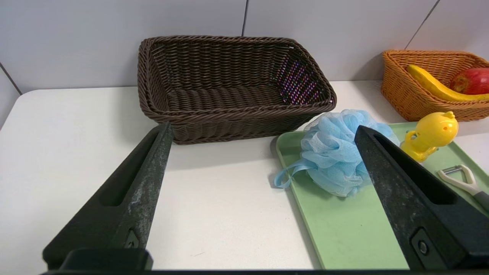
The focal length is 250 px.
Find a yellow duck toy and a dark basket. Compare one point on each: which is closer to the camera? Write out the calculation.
Yellow duck toy: pixel (435, 131), depth ≈ 36.4 cm
Dark basket: pixel (235, 88), depth ≈ 50.8 cm
Comparison: 36.4 < 50.8
Closer to the camera: yellow duck toy
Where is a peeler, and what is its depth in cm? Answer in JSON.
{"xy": [469, 186], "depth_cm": 42.9}
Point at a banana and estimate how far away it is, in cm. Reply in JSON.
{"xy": [440, 91], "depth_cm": 56.0}
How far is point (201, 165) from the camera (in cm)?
38.9
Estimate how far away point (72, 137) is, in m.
0.390
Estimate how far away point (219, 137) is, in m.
0.410
